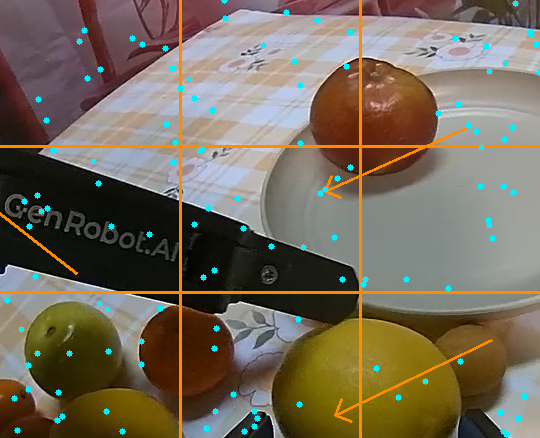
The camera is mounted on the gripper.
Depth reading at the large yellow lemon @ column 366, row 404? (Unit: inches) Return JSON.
{"value_in": 4.7}
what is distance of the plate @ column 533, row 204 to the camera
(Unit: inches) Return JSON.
{"value_in": 9.3}
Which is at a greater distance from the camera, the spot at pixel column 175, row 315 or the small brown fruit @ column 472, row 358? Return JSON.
{"value": "spot at pixel column 175, row 315"}
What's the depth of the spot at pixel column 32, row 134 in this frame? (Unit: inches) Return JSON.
{"value_in": 28.1}
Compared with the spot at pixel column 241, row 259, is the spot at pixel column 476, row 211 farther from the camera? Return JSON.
{"value": true}
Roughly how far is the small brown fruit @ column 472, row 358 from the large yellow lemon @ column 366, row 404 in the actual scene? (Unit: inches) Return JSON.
{"value_in": 2.6}
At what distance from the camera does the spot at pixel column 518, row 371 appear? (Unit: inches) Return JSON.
{"value_in": 7.0}
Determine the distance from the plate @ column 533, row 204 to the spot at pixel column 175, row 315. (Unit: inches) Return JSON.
{"value_in": 6.8}
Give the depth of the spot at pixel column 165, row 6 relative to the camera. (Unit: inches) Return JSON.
{"value_in": 26.8}
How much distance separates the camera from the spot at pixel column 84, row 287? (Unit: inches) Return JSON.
{"value_in": 12.4}
